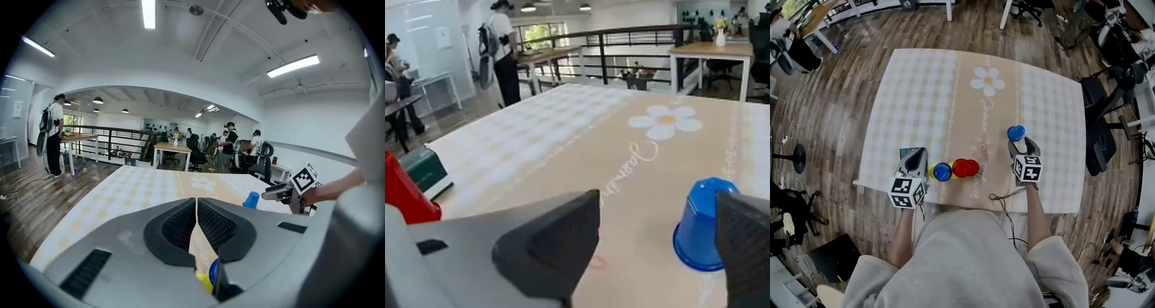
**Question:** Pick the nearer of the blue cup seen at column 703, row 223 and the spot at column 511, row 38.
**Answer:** blue cup seen at column 703, row 223

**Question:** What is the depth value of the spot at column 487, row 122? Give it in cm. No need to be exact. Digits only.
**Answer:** 64

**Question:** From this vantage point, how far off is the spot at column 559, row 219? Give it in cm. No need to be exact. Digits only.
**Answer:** 8

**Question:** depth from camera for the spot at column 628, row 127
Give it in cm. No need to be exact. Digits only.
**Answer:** 42

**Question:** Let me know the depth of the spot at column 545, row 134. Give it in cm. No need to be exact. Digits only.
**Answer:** 48

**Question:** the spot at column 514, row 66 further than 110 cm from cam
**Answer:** yes

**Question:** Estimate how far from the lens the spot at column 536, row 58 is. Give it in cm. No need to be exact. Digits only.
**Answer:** 236

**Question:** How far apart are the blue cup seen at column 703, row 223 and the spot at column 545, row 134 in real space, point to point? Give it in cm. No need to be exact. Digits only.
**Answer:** 40

